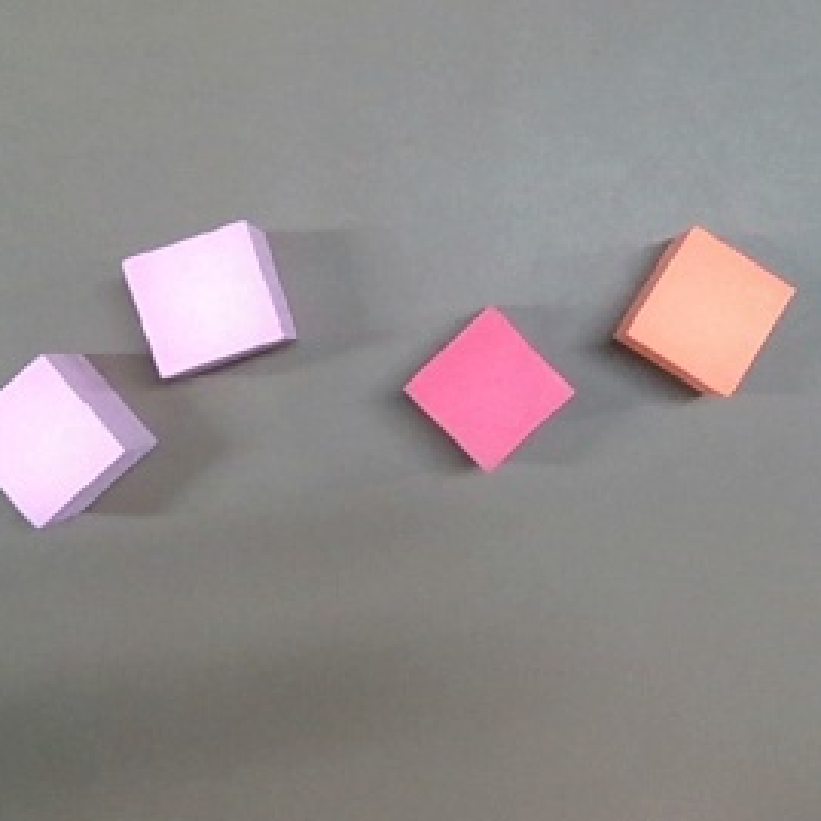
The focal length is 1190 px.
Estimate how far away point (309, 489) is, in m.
0.64
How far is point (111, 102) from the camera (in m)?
0.61
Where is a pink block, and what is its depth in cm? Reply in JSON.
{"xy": [53, 437], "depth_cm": 56.6}
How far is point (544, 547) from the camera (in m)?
0.64
